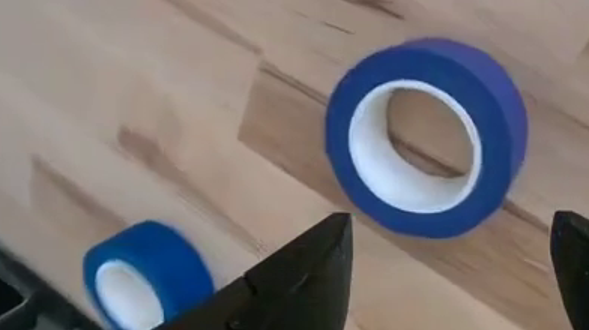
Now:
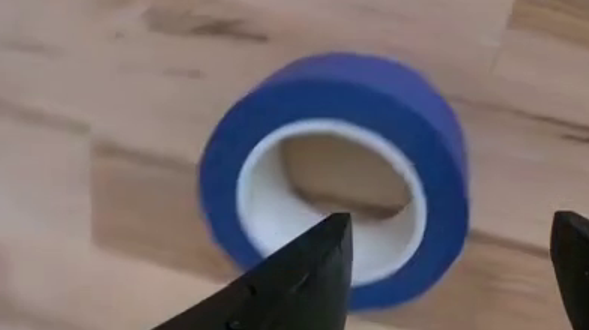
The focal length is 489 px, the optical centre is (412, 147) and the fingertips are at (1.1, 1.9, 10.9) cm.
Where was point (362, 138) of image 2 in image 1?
[450, 106]
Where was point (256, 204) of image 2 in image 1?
[358, 137]
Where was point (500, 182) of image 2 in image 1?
[546, 171]
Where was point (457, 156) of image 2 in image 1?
[516, 143]
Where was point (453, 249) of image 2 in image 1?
[489, 208]
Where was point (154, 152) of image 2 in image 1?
[299, 79]
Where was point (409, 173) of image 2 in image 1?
[476, 145]
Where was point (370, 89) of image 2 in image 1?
[465, 70]
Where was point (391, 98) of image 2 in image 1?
[480, 83]
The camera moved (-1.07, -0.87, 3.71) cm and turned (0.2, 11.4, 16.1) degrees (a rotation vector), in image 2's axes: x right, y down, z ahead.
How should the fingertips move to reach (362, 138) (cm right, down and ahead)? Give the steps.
In image 1: (450, 106)
Lens distortion: small
Without the rotation = (450, 106) rotated by (-0.2, -11.4, -16.1) degrees = (341, 112)
Parallax in y = 112 - 138 = -26 px
Pixels from centre = 112 - 147 = -35 px
Depth = (focal length * move down - pixels from centre * move ahead) / parallax = (489 * (-0.87) - (-35) * 3.71) / (-26) = (-425.43 - (-129.85)) / (-26) = -295.58 / (-26) = 11.4 cm
Right of the camera = (x - centre x) * depth / focal length = (362 - 412) * 11.4 / 489 = -1.2 cm
Down from the camera = (y - centre y) * depth / focal length = (138 - 147) * 11.4 / 489 = -0.2 cm
From the fingertips = (right, down, depth) - fingertips = (-1.2, -0.2, 11.4) - (1.1, 1.9, 10.9) = (-2.3, -2.1, 0.5) cm
Between the fingers? maybe
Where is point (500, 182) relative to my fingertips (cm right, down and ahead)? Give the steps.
In image 1: (546, 171)
Lens distortion: small
Without the rotation = (546, 171) rotated by (-0.2, -11.4, -16.1) degrees = (448, 148)
Parallax in x = 448 - 500 = -52 px
Pixels from centre = 448 - 412 = 36 px
Depth = (focal length * move right - pixels from centre * move ahead) / parallax = (489 * (-1.07) - 36 * 3.71) / (-52) = (-523.23 - 133.56) / (-52) = -656.79 / (-52) = 12.6 cm
Right of the camera = (x - centre x) * depth / focal length = (500 - 412) * 12.6 / 489 = 2.3 cm
Down from the camera = (y - centre y) * depth / focal length = (182 - 147) * 12.6 / 489 = 0.9 cm
From the fingertips = (right, down, depth) - fingertips = (2.3, 0.9, 12.6) - (1.1, 1.9, 10.9) = (1.2, -1.0, 1.7) cm
Between the fingers? no
